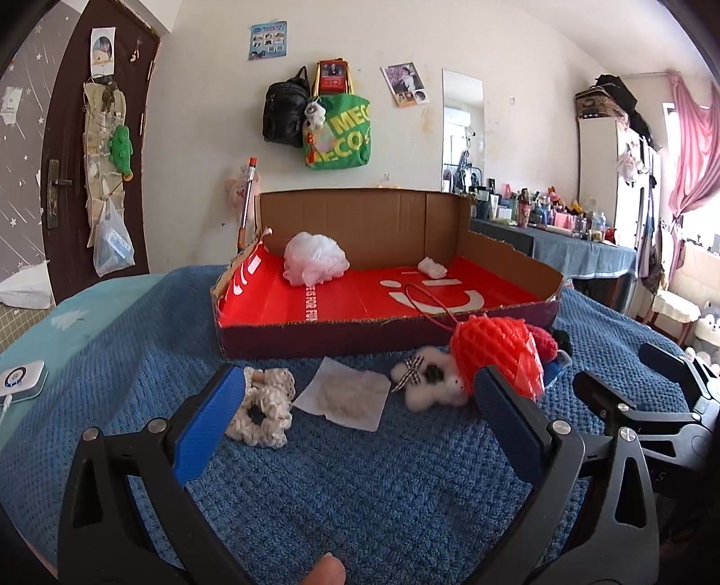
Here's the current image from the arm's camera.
Depth of the surface at (211, 242) from the viewer (meters)? Answer: The camera is 1.36 m from the surface at (211, 242).
Depth of the surface at (482, 420) from the viewer (meters)? Answer: The camera is 0.16 m from the surface at (482, 420).
Depth of the surface at (460, 190) from the viewer (meters)? Answer: The camera is 1.51 m from the surface at (460, 190).
